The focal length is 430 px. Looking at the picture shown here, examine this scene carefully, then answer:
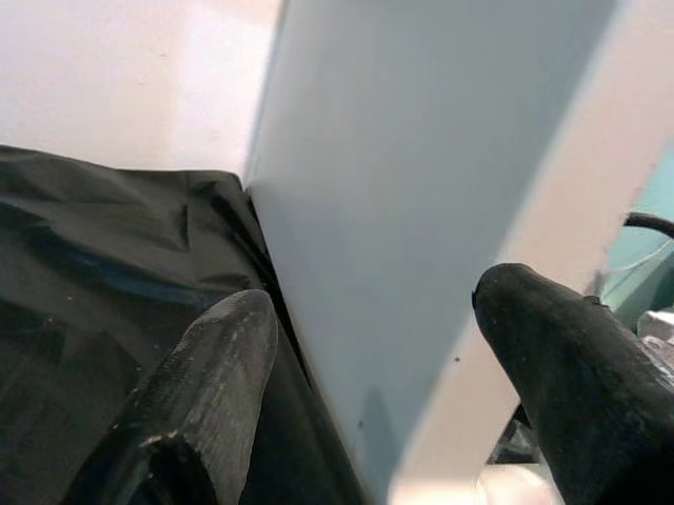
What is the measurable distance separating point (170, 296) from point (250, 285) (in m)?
0.067

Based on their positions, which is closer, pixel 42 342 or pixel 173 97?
pixel 42 342

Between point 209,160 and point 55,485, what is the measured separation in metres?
0.460

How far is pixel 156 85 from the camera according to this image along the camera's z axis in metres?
0.514

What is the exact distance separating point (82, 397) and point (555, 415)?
0.207m

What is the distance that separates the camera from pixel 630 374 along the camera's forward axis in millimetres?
60

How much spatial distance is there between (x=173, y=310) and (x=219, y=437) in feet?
0.781

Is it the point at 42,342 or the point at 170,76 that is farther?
the point at 170,76

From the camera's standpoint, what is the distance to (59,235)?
0.324 meters

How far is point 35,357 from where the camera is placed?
213mm

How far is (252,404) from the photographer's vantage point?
0.081 m

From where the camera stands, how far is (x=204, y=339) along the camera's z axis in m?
0.074

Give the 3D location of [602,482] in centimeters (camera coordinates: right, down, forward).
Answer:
(3.8, 3.3, 6.2)

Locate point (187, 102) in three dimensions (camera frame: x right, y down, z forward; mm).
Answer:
(-187, -185, 533)

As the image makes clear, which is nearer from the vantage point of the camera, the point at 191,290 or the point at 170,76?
the point at 191,290

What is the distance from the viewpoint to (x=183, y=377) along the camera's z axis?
65mm

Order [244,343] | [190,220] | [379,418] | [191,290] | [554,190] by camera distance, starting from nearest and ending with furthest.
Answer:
[244,343] → [554,190] → [379,418] → [191,290] → [190,220]

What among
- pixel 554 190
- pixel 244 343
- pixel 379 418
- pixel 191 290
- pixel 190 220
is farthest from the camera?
pixel 190 220

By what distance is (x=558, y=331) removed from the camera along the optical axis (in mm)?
72

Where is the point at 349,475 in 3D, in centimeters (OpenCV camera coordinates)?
(0.5, 10.6, 20.3)

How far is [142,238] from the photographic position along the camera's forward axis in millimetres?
368

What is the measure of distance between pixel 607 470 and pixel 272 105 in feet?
1.739

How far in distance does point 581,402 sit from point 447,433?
114 mm
